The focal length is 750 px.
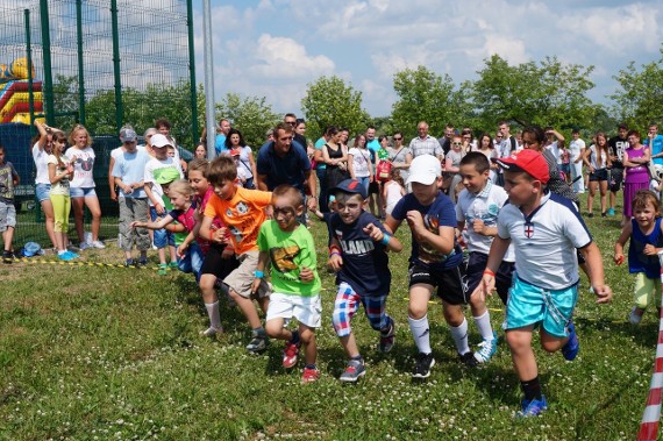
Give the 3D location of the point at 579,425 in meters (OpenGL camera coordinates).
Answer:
(1.80, -1.49, -5.46)

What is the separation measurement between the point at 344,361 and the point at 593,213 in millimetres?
17530

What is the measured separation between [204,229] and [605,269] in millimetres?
7405

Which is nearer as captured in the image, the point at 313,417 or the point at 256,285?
the point at 313,417

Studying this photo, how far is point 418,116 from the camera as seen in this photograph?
76.0 meters

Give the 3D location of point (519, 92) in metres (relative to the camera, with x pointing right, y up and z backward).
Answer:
(17.94, 12.20, -73.52)

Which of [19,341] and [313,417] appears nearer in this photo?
[313,417]

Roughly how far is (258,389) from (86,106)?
1175 cm

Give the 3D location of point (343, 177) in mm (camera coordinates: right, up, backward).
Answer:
(257, 929, -16372)

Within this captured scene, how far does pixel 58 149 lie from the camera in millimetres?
13016

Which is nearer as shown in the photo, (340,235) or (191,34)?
(340,235)

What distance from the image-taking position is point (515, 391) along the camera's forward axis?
6133 mm

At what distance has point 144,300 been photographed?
364 inches

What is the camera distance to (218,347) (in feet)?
24.8

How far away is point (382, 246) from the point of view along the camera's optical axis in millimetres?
6494

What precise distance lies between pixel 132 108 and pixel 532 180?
41.4ft

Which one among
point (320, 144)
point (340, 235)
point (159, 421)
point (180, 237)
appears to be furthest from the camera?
point (320, 144)

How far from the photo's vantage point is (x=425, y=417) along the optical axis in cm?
567

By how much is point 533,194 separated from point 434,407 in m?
1.81

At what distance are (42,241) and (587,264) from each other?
1216 centimetres

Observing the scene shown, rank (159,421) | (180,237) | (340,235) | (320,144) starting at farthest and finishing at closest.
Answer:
(320,144)
(180,237)
(340,235)
(159,421)

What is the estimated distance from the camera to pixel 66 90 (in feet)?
51.0

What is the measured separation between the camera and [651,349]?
24.2 ft
